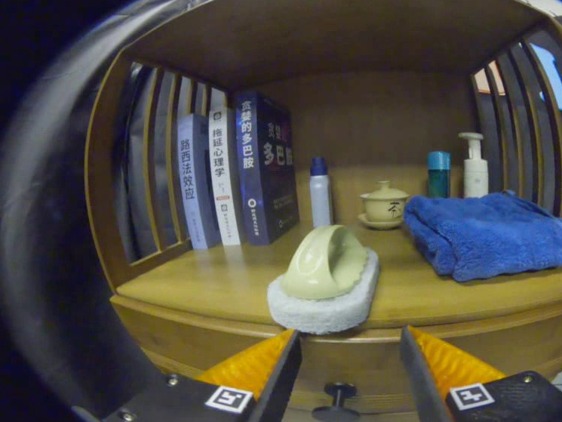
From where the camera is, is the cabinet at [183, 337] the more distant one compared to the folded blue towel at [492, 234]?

yep

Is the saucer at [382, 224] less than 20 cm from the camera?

nope

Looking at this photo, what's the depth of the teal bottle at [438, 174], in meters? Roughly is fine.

about 0.34 m

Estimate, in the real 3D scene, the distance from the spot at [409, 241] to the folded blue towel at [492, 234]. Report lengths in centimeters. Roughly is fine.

about 14 cm

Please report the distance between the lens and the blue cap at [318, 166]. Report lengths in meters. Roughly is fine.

about 0.40 m

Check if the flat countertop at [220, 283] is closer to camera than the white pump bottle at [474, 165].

yep

